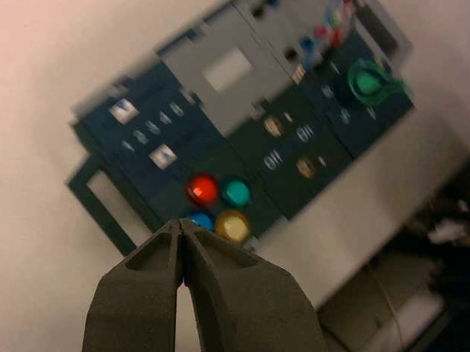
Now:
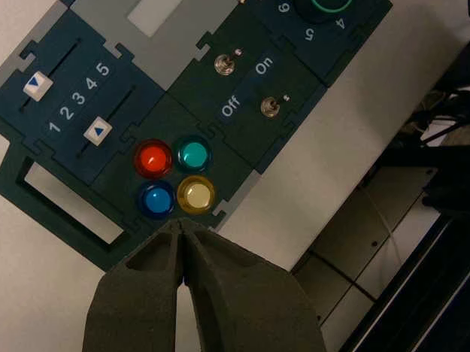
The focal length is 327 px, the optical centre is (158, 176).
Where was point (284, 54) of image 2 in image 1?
[322, 127]
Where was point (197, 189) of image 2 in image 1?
[234, 222]
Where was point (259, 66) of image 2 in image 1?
[301, 133]
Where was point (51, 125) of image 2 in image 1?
[126, 144]
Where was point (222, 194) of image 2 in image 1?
[254, 231]
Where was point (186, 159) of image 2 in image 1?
[229, 194]
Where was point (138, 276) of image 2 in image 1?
on the gripper
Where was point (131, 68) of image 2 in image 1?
[199, 113]
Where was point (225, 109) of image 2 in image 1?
[268, 161]
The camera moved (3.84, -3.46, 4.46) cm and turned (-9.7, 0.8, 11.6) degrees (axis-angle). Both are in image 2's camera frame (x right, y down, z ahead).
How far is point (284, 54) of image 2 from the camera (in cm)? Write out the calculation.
Same point in image 1: (322, 127)
Lens distortion: small
With the camera's turn undone = (322, 127) rotated by (9.7, -0.8, -11.6) degrees = (305, 36)
Disparity in x = 305 - 284 = 21 px
Pixels from centre = 305 - 158 = 147 px
Depth = (focal length × move right - pixels from centre × move ahead) / disparity = (327 × 3.84 - 147 × 4.46) / 21 = (1255.68 - 655.62) / 21 = 600.06 / 21 = 28.6 cm
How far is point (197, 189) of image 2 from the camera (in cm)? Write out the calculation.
Same point in image 1: (234, 222)
Lens distortion: small
With the camera's turn undone = (234, 222) rotated by (9.7, -0.8, -11.6) degrees = (231, 151)
Disparity in y = 151 - 189 = -38 px
Pixels from centre = 151 - 176 = -25 px
Depth = (focal length × move down - pixels from centre × move ahead) / disparity = (327 × (-3.46) - (-25) × 4.46) / (-38) = (-1131.42 - (-111.5)) / (-38) = -1019.92 / (-38) = 26.8 cm
